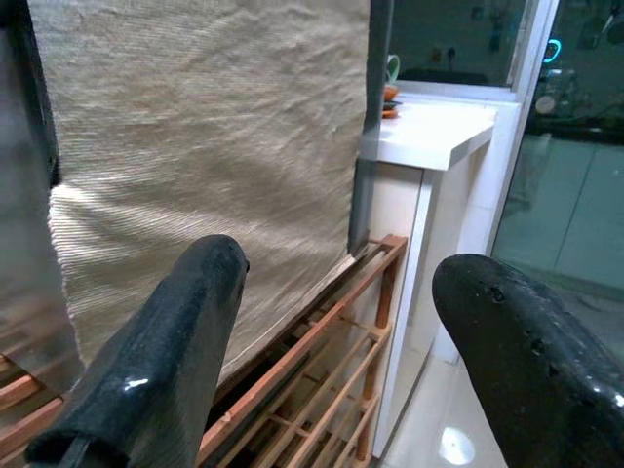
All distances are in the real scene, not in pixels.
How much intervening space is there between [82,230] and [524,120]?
1.030 metres

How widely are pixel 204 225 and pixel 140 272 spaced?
49mm

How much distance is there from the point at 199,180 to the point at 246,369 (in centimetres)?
18.1

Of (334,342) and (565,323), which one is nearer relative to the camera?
(565,323)

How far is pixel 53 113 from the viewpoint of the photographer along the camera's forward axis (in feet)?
0.591

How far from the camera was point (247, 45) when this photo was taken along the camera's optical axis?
248mm

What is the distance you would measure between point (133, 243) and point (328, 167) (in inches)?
8.30

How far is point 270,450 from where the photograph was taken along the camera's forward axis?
0.472 meters

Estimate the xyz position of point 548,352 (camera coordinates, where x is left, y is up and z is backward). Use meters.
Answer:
(-0.039, -0.020, -0.061)

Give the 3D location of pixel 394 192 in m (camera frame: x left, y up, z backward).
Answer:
(-0.147, 0.061, -0.645)

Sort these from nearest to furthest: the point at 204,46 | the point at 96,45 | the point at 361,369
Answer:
the point at 96,45 < the point at 204,46 < the point at 361,369

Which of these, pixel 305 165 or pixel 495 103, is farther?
pixel 495 103

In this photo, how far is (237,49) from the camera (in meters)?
0.241

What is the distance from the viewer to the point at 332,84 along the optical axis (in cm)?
34.8

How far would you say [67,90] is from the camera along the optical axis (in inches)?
7.01

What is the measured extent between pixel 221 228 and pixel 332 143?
0.528 ft

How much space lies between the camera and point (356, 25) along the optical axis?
36.6 centimetres

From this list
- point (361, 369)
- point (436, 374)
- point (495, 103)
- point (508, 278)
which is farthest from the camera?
point (436, 374)

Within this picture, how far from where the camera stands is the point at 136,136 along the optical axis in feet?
0.654

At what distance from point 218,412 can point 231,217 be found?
0.165 meters

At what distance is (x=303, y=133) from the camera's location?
0.323 metres

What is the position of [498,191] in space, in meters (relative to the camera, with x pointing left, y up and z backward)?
(-0.488, 0.095, -0.971)

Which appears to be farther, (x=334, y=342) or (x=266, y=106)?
(x=334, y=342)
